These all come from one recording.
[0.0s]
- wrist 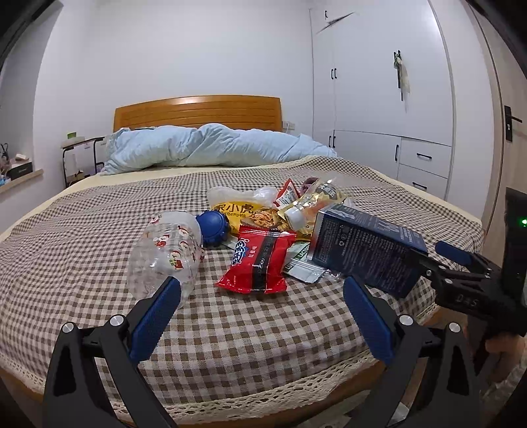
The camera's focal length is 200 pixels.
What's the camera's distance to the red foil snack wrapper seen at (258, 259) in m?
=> The camera depth at the red foil snack wrapper seen at (258, 259) is 0.209 m.
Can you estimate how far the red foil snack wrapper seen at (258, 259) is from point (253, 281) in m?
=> Going straight from point (253, 281) to the red foil snack wrapper seen at (258, 259) covers 0.025 m.
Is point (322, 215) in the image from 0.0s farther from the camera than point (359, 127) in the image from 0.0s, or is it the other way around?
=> Depth comparison of point (322, 215) in the image from 0.0s and point (359, 127) in the image from 0.0s: the farther is point (359, 127) in the image from 0.0s.
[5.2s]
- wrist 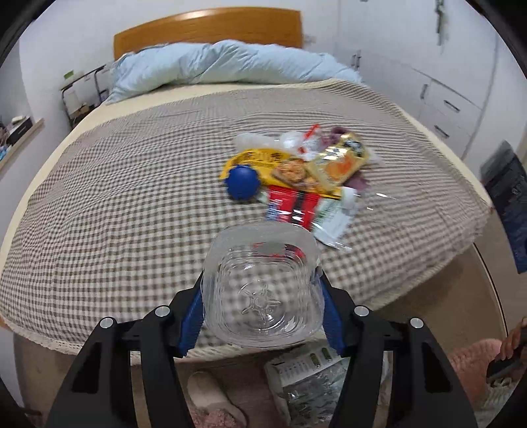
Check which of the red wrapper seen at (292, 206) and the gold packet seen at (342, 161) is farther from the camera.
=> From the camera's viewpoint, the farther of the red wrapper seen at (292, 206) and the gold packet seen at (342, 161) is the gold packet.
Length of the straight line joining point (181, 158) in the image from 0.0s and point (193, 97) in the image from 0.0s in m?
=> The estimated distance from point (193, 97) in the image from 0.0s to point (181, 158) in the image from 0.0s is 1.154 m.
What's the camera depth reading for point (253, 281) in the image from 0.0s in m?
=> The distance from the camera to point (253, 281) in the image from 0.0s is 0.197 m.
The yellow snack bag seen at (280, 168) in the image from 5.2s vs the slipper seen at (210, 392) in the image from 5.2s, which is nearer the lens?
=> The nearer to the camera, of the yellow snack bag seen at (280, 168) in the image from 5.2s and the slipper seen at (210, 392) in the image from 5.2s, is the yellow snack bag.
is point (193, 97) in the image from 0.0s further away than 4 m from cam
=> Nope
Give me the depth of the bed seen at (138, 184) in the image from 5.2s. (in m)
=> Along the camera's viewing axis, the bed seen at (138, 184) in the image from 5.2s is 0.331 m out.
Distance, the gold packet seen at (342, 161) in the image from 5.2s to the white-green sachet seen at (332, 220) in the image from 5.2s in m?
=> The straight-line distance between the gold packet seen at (342, 161) in the image from 5.2s and the white-green sachet seen at (332, 220) in the image from 5.2s is 0.114 m.
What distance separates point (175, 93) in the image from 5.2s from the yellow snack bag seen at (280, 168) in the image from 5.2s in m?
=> Straight-line distance, point (175, 93) in the image from 5.2s to the yellow snack bag seen at (280, 168) in the image from 5.2s: 0.860 m.
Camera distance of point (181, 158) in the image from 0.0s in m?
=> The depth of point (181, 158) in the image from 0.0s is 1.071 m.
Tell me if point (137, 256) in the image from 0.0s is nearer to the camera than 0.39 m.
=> Yep
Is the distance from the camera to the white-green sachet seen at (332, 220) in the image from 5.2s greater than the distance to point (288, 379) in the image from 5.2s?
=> Nope
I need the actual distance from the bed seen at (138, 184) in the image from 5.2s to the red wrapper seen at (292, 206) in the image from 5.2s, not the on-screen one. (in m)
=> The distance from the bed seen at (138, 184) in the image from 5.2s to the red wrapper seen at (292, 206) in the image from 5.2s is 0.285 m.
